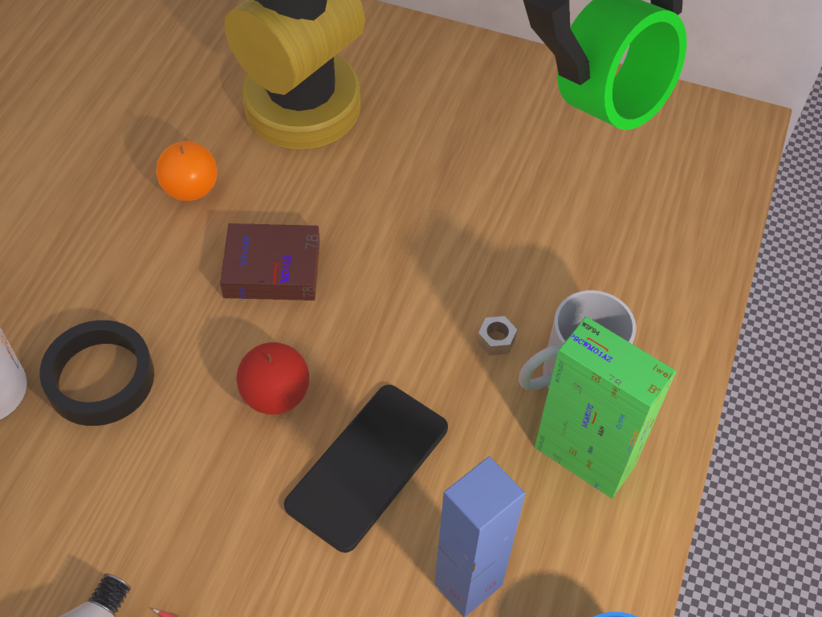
the phone at [365, 467] estimated length: 15.4 cm
true width of the nut at [500, 327]: 3.6 cm
gripper opening for the phone at [365, 467]: 7.4 cm
width of the box at [270, 262] in scene: 9.1 cm
